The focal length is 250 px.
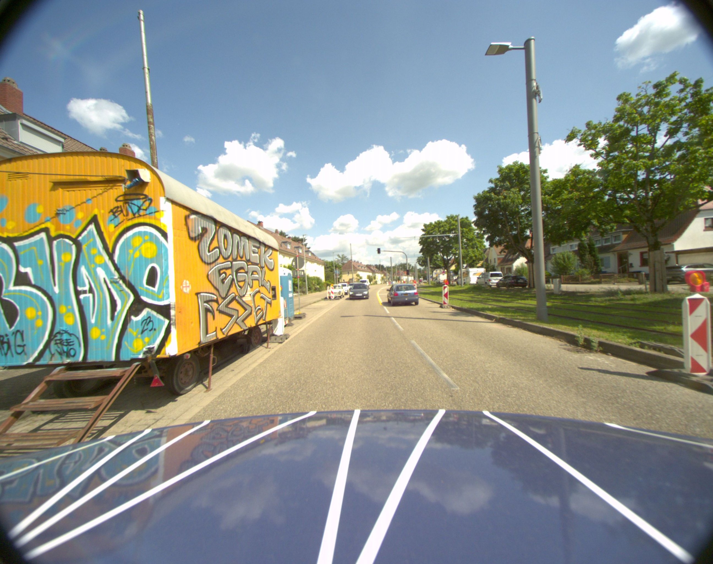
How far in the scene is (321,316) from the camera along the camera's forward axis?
12.7 metres

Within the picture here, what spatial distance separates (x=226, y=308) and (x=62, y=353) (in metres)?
1.80

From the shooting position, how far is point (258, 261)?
562 cm

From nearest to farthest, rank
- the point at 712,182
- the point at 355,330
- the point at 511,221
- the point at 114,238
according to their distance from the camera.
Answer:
the point at 114,238 < the point at 355,330 < the point at 712,182 < the point at 511,221

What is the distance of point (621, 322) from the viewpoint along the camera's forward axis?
8212mm

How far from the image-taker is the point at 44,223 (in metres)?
2.77

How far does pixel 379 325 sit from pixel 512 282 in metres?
21.8

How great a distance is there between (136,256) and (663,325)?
12.7 meters

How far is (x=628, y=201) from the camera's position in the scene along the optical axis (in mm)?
14993

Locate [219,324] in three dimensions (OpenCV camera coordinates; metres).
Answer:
(-2.18, 0.62, 3.95)

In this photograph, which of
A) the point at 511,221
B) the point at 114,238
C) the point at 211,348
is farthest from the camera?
the point at 511,221

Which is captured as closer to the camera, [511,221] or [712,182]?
[712,182]

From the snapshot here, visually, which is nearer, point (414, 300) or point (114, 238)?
point (114, 238)

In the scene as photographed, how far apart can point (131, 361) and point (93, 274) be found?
1.06m

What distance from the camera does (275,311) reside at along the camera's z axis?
6.53 meters

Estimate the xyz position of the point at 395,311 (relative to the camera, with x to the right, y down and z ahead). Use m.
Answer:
(2.14, 1.49, 14.18)

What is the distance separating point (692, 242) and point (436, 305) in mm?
27052

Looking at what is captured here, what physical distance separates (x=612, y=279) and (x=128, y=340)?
40385 millimetres

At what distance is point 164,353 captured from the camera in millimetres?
2827

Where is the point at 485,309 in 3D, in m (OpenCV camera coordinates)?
(6.49, 1.25, 12.77)

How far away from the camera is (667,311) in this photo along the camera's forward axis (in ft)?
31.2

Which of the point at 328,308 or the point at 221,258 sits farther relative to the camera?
the point at 328,308

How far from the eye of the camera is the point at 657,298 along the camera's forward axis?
40.7ft
